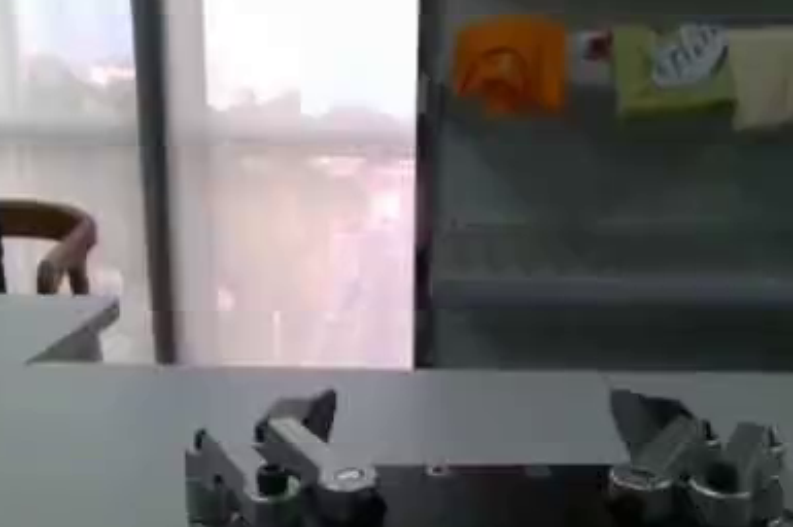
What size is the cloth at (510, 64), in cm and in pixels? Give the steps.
Actual size ≈ 17.8 cm
Endpoints: (454, 64), (565, 64)
Size in the image = 565 − 454 = 111 px
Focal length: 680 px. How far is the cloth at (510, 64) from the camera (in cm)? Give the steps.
Depth = focal length × actual size / size in the image = 680 × 17.8 / 111 = 109.0 cm
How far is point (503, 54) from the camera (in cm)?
107.5
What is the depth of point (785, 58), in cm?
109.6
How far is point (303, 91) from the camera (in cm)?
167.7
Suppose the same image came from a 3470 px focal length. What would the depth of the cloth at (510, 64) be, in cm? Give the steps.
Depth = focal length × actual size / size in the image = 3470 × 17.8 / 111 = 556.5 cm
